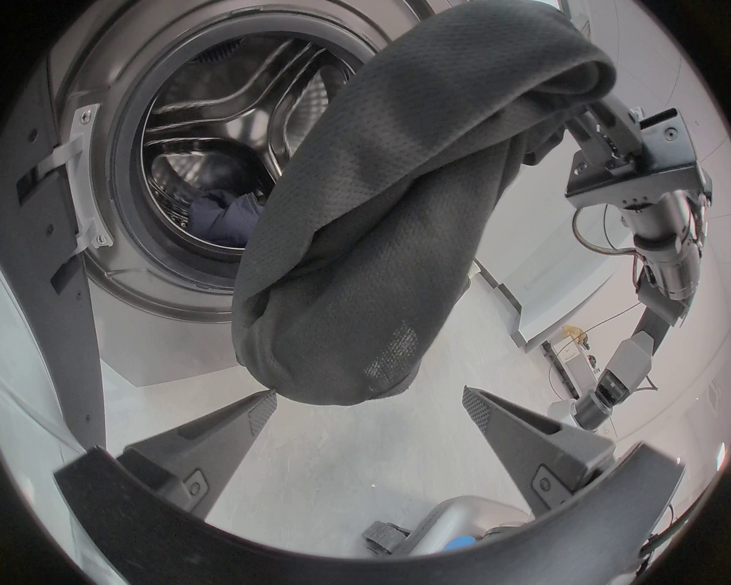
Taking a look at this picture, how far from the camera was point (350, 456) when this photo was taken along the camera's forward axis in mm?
417

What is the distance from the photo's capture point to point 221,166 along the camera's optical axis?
0.324 meters

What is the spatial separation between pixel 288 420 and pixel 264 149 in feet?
2.074

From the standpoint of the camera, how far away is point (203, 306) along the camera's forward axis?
0.751ft

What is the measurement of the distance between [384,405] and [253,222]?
0.602 m

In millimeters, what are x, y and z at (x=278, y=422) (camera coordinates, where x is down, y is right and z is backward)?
(318, -207, -399)

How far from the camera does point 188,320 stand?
0.222 metres

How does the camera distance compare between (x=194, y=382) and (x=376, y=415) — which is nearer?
(x=194, y=382)

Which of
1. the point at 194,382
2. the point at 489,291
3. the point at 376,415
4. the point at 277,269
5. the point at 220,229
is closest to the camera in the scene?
the point at 277,269

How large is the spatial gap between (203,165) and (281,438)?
0.635 m

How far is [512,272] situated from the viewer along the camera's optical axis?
2044mm

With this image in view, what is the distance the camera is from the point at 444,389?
732 millimetres

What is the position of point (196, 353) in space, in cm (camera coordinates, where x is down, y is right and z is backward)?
(11.7, -31.6, -29.1)

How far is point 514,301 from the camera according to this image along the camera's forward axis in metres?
2.114

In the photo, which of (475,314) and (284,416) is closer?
(284,416)

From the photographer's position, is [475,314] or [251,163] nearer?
[251,163]

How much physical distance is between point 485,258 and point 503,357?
4.502 feet

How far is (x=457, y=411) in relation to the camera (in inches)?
26.84

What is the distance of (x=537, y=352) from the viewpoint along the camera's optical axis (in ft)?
5.518

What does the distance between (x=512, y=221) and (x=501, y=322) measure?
3.807 ft

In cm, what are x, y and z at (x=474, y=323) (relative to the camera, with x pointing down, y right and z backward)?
(22.9, 76.4, -125.7)

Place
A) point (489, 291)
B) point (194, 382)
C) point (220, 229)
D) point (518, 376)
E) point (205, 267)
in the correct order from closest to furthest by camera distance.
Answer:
point (205, 267)
point (220, 229)
point (194, 382)
point (518, 376)
point (489, 291)

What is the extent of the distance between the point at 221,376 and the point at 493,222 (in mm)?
2608
